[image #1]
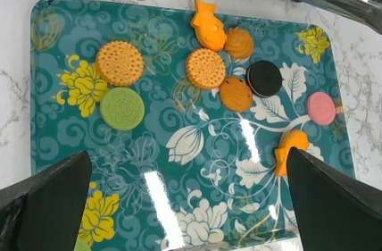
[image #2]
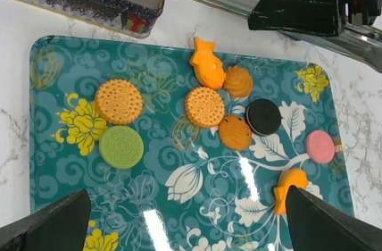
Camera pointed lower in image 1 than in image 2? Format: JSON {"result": "yes"}
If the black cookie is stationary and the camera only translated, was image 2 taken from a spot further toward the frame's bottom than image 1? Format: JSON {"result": "no"}
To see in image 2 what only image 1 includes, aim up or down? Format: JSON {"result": "down"}
